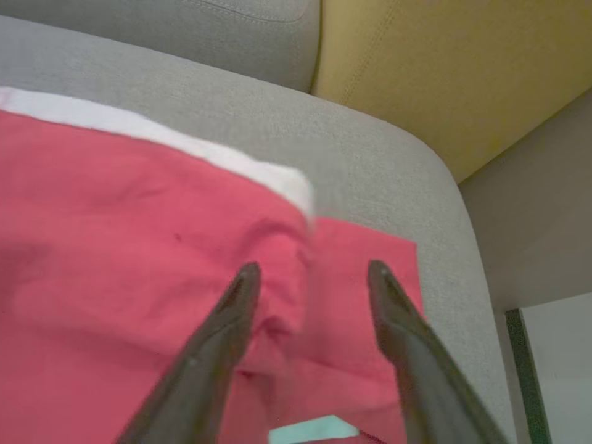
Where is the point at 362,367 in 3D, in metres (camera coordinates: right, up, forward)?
(0.034, -0.075, 0.150)

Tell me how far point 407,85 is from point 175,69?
0.839ft

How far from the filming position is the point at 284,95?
0.982 ft

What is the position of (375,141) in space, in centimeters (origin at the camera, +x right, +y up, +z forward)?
(8.0, 8.1, 31.3)

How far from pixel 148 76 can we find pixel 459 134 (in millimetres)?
368

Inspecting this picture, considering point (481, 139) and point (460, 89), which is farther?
point (481, 139)

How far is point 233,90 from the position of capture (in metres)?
0.276

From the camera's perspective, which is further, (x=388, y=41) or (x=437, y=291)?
(x=388, y=41)

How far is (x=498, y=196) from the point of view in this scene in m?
0.492

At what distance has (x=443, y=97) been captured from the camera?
0.365 meters

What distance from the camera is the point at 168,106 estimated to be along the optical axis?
236 millimetres

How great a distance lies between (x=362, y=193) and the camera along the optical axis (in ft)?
0.859

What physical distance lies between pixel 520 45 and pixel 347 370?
0.360 m

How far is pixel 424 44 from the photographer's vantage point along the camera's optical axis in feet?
1.078

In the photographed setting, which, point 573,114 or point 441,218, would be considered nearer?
point 441,218

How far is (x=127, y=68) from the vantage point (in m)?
0.249

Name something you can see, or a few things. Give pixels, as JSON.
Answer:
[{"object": "garment", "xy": [68, 246]}]

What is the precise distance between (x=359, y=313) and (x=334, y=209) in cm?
9.5
